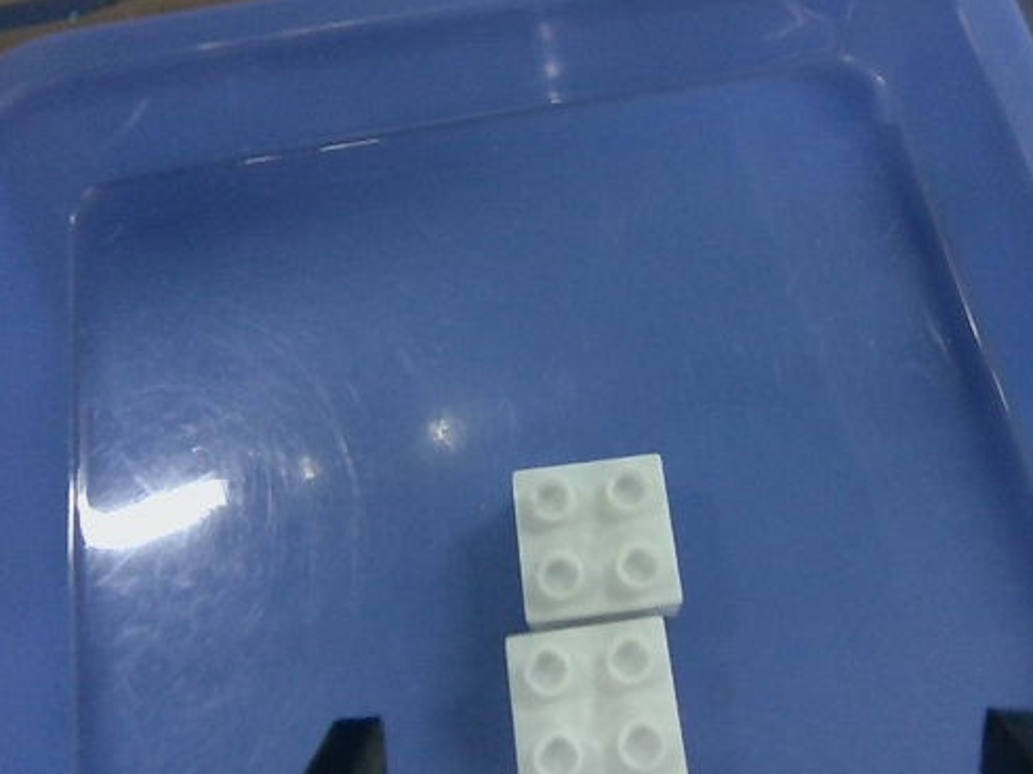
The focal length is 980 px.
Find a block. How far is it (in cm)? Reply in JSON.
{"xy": [590, 688], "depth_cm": 19.0}
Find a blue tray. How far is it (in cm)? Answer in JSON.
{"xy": [735, 200], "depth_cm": 25.4}
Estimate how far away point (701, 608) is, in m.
0.22
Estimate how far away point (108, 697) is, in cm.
21.0
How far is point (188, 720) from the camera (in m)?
0.21
